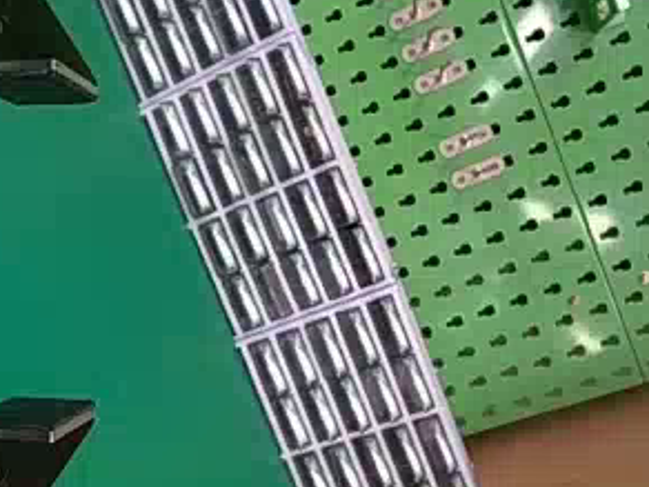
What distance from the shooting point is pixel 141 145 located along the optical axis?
0.60m

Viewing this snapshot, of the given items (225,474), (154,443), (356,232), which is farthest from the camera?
(356,232)

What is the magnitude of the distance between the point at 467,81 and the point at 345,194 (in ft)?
0.91

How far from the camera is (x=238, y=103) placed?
601 mm

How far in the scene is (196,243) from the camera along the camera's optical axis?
63.2 cm

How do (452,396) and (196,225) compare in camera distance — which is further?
(452,396)

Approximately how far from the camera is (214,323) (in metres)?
0.60

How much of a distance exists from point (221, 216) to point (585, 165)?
51.6cm

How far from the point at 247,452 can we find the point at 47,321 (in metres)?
0.31

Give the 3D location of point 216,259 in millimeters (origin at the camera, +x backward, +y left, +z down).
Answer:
(-627, 141, 20)

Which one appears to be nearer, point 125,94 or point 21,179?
point 21,179

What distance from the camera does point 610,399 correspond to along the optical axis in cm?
73.9

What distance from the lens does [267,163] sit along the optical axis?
60.5cm

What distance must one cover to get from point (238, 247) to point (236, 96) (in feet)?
0.63

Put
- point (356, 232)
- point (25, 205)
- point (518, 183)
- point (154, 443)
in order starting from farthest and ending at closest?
1. point (518, 183)
2. point (356, 232)
3. point (154, 443)
4. point (25, 205)

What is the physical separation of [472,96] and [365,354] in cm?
40.2

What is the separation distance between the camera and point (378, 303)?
0.60 m

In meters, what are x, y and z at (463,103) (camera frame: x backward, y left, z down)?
(-0.708, -0.203, -0.205)

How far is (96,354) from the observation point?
38.4 centimetres

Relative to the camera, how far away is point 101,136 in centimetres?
51.8

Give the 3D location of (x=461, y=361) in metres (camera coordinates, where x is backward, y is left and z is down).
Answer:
(-0.743, -0.211, 0.182)

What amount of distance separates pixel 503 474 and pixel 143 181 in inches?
24.93
